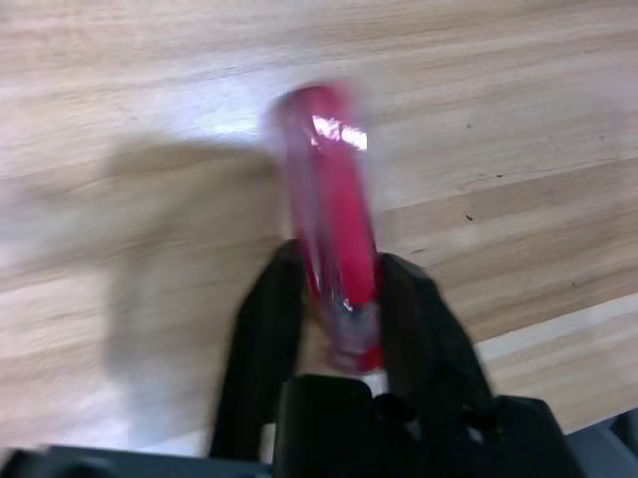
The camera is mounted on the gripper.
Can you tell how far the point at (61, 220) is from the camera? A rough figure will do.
About 0.11 m
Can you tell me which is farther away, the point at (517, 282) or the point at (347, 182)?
The point at (517, 282)
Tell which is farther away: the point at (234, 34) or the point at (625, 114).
The point at (625, 114)
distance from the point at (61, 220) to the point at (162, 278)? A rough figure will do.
About 0.03 m
